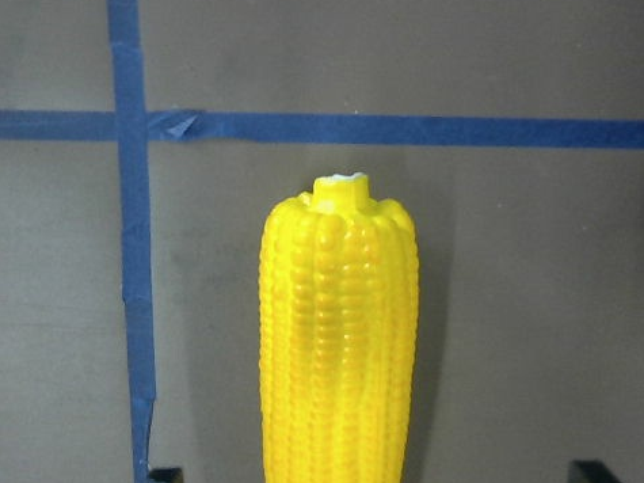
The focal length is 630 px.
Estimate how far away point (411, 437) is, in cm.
24.5
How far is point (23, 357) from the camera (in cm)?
23.2
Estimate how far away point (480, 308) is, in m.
0.232
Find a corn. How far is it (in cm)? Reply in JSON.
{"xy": [339, 263], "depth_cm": 18.2}
